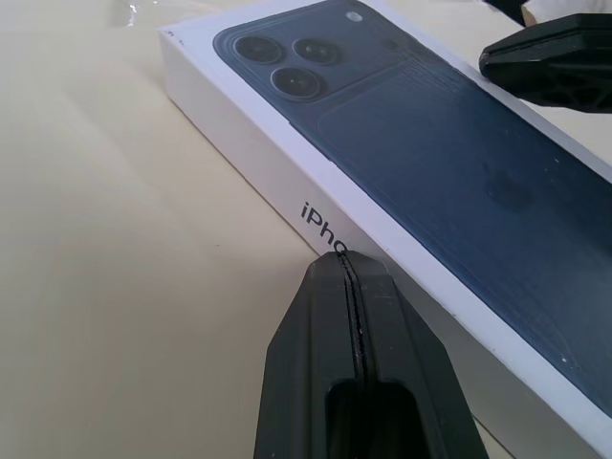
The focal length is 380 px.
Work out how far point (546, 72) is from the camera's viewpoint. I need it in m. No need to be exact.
0.13 metres.
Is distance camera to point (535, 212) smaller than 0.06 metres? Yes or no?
No.
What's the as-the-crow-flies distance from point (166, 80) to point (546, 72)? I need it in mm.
133 millimetres.
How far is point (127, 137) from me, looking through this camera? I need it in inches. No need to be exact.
5 inches.
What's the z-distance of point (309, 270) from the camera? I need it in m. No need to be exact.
0.08 metres.
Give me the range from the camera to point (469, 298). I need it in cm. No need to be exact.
8 centimetres.
